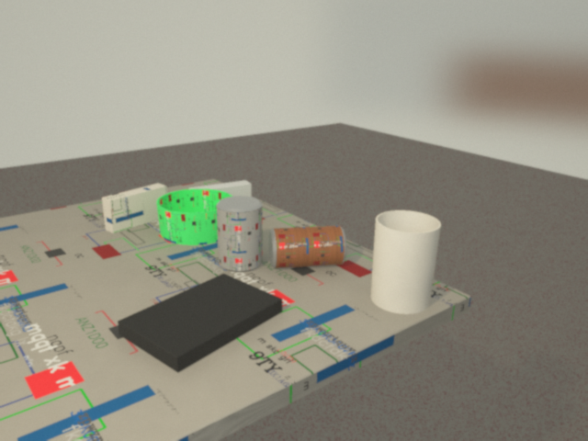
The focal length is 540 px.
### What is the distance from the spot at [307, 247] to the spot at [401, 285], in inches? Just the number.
7

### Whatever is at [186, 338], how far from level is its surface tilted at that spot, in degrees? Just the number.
0

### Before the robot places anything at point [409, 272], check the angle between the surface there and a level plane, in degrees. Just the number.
89

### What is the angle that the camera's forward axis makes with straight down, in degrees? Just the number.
69

